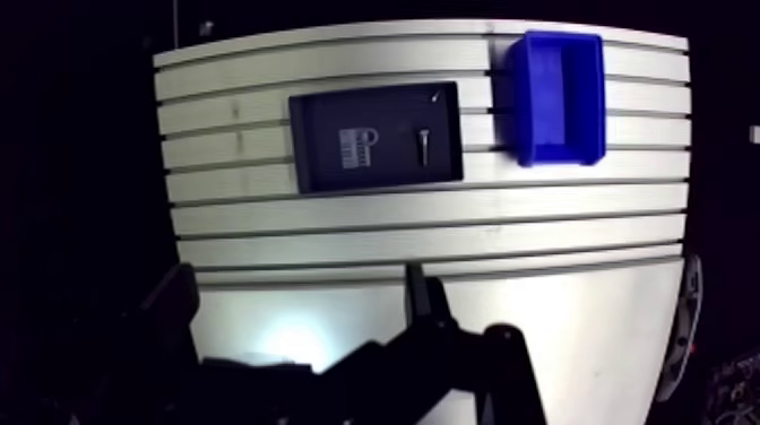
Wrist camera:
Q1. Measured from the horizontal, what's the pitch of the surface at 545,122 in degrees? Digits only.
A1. 1

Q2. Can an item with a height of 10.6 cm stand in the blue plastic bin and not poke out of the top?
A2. no

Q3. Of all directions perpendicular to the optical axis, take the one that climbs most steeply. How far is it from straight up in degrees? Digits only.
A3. 78

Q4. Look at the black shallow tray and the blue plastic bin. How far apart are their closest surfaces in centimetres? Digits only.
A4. 6.9

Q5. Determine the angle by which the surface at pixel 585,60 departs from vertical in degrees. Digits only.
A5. 6

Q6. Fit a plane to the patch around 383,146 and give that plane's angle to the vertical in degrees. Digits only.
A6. 88

